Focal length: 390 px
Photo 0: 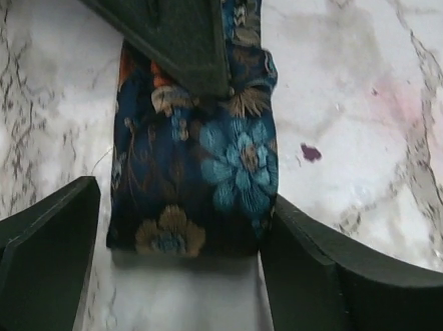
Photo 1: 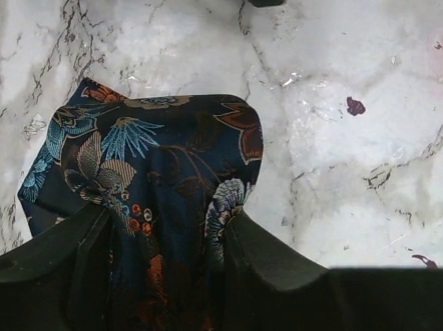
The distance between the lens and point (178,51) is 17.2 cm.
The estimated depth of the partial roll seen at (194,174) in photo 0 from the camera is 12.1 cm.
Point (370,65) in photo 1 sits 18.2 cm from the camera.
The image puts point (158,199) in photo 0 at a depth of 11.8 cm.
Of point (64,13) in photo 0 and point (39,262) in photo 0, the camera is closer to point (39,262) in photo 0.
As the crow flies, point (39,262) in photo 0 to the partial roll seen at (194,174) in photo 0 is 5.0 cm.
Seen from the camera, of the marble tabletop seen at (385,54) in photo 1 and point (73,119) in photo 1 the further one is the marble tabletop seen at (385,54) in photo 1.
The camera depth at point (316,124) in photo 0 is 18.2 cm.
